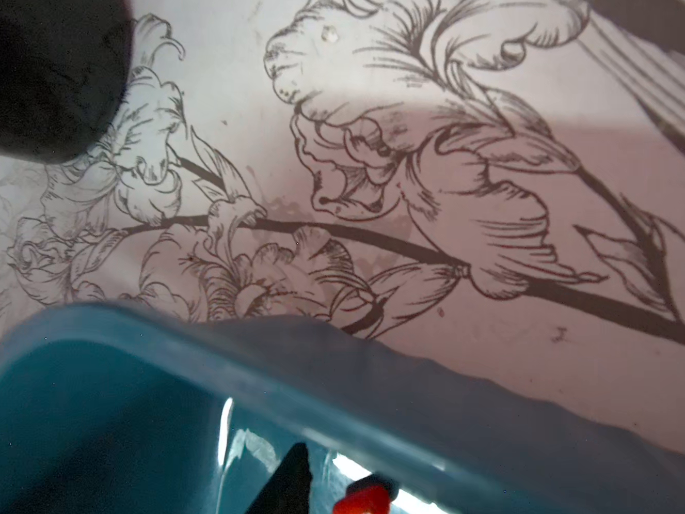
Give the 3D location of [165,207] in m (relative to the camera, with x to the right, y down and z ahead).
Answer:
(-0.069, -0.018, 0.151)

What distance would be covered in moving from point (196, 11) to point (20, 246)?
0.145m

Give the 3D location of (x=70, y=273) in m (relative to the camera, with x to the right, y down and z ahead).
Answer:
(-0.124, 0.008, 0.180)

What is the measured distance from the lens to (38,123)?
0.500 feet

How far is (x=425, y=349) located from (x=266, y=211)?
0.071 meters

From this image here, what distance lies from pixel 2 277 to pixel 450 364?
233 millimetres

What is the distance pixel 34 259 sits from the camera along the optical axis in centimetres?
19.3

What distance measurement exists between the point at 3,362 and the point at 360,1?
12.2 centimetres

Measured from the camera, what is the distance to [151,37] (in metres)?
0.156

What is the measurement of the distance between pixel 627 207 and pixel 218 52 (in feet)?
0.473

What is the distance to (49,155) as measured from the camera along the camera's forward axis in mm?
168

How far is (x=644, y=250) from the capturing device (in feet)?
0.251

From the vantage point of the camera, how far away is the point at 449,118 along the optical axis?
99mm

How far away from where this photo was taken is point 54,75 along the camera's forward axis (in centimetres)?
14.5

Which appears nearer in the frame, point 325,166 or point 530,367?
point 530,367

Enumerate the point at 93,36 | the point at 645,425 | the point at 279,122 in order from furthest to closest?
1. the point at 93,36
2. the point at 279,122
3. the point at 645,425

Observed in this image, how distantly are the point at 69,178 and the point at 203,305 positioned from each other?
0.096 m

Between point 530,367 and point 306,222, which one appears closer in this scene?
point 530,367

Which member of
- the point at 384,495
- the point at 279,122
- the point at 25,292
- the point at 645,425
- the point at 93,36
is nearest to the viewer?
the point at 645,425

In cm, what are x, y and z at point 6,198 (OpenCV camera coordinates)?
(-17.0, -2.8, 20.4)

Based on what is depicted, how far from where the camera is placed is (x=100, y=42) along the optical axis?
0.500 ft

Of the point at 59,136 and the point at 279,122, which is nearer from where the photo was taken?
the point at 279,122

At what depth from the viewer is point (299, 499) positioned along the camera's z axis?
83 mm
